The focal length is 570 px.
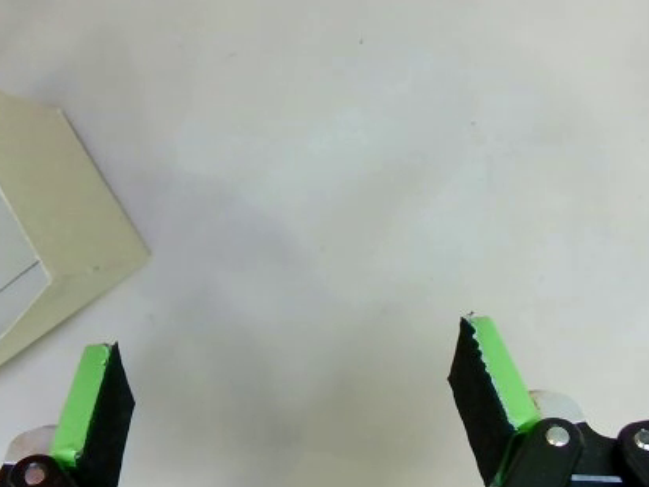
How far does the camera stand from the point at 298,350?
239 millimetres

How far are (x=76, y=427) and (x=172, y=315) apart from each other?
0.460ft

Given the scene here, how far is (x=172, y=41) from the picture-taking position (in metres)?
0.239

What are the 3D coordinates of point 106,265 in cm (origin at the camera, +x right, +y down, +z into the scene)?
(-7.7, 0.9, 19.3)

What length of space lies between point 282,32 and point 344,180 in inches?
2.78

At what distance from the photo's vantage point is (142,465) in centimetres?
24.1

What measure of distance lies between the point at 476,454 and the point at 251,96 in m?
0.174

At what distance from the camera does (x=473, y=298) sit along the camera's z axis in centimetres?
23.6

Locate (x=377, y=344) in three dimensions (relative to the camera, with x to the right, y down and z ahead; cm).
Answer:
(2.3, 4.2, 23.8)

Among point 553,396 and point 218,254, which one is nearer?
point 553,396

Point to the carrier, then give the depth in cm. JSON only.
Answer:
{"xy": [44, 213], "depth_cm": 16.7}

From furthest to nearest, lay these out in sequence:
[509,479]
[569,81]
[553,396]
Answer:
[569,81]
[553,396]
[509,479]

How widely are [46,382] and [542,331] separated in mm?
226

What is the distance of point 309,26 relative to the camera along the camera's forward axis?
0.778ft

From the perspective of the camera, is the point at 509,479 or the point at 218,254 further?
the point at 218,254

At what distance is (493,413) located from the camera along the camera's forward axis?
113 millimetres

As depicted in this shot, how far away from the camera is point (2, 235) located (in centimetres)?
24.2

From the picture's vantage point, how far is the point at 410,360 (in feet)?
0.779
